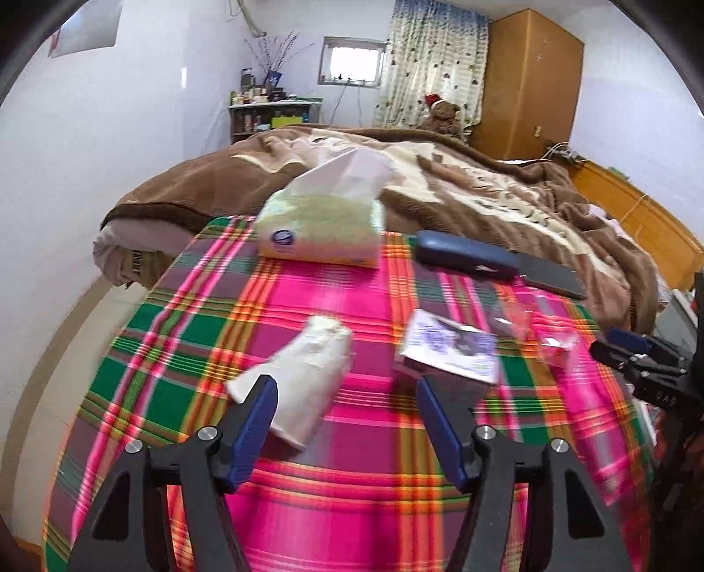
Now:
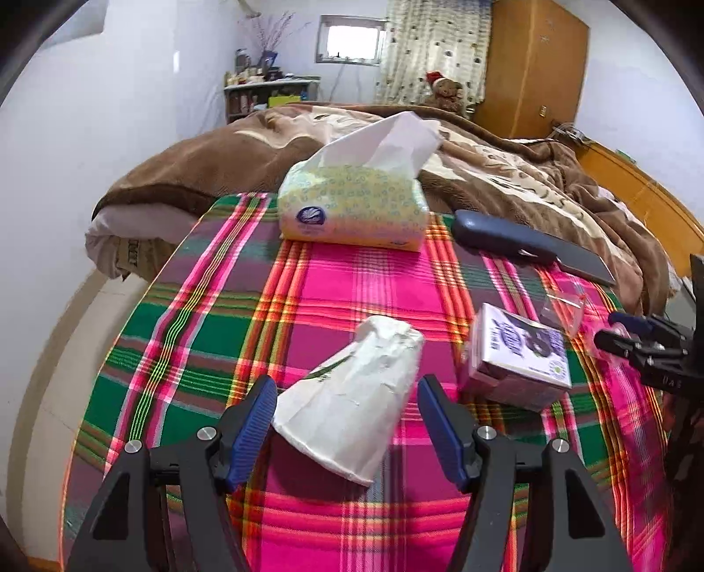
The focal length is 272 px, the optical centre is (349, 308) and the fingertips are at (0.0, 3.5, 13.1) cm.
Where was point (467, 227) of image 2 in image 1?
[425, 246]
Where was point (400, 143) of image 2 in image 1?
[360, 174]
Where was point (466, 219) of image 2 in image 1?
[427, 239]
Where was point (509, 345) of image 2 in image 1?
[430, 343]
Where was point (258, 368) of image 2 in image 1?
[227, 355]
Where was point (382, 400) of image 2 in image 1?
[309, 378]
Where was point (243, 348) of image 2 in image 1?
[218, 340]
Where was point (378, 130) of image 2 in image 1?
[341, 163]
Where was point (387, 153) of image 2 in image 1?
[349, 183]
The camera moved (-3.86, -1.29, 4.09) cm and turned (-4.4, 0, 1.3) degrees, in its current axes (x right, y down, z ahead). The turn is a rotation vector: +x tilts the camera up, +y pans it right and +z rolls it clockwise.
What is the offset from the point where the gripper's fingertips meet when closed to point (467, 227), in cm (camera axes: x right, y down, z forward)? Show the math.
In image 1: (425, 246)
Lens distortion: too large to triangulate
Estimated depth: about 26.4 cm
Right of the camera: about 12.8 cm
Down from the camera: about -8.8 cm
Offset = (right, down, depth) - fingertips = (12.8, -8.8, 26.4) - (0.0, 3.5, 13.1) = (12.8, -12.3, 13.3) cm
Would the fingertips close on that exact spot? no
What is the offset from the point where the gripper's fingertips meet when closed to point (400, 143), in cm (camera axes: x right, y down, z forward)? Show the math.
In image 1: (360, 174)
Lens distortion: too large to triangulate
Estimated depth: about 20.5 cm
Right of the camera: about 4.5 cm
Down from the camera: about -14.6 cm
Offset = (right, down, depth) - fingertips = (4.5, -14.6, 20.5) - (0.0, 3.5, 13.1) = (4.5, -18.1, 7.4) cm
Would the fingertips close on that exact spot? no
